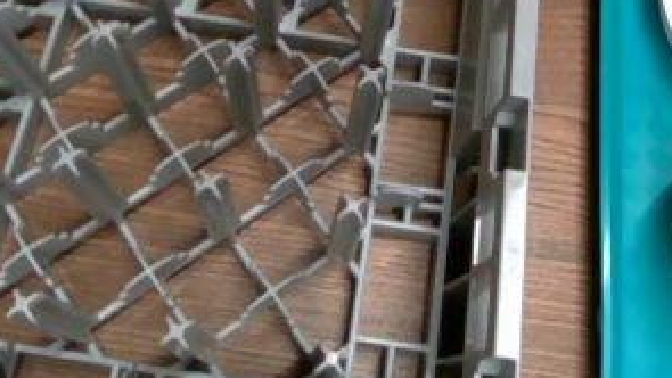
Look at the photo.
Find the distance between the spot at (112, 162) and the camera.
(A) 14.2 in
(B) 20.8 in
(A)
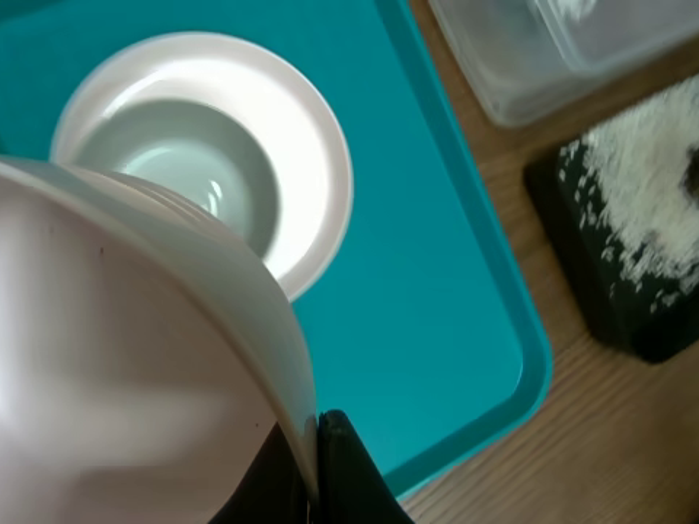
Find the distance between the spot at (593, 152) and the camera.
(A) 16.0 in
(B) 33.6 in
(A)
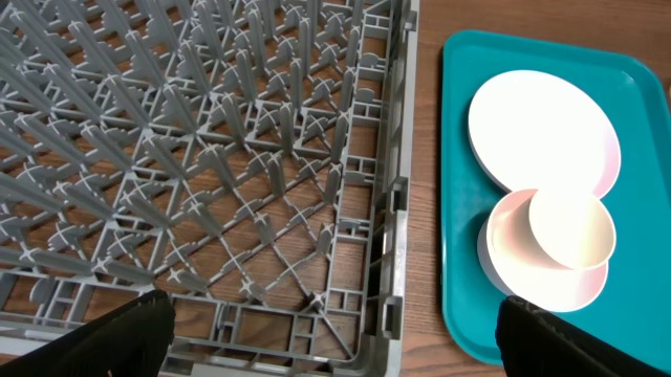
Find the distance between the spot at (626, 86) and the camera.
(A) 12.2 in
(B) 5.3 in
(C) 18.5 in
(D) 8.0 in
(C)
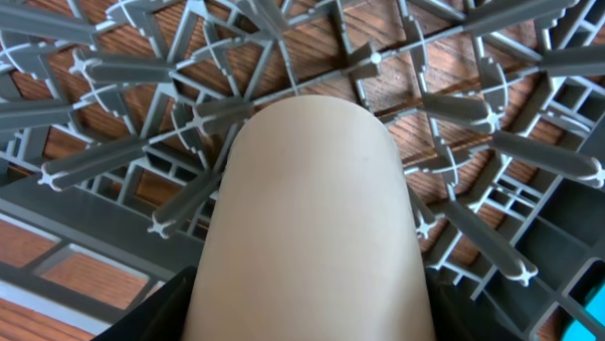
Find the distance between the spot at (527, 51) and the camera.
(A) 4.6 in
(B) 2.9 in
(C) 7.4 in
(C)
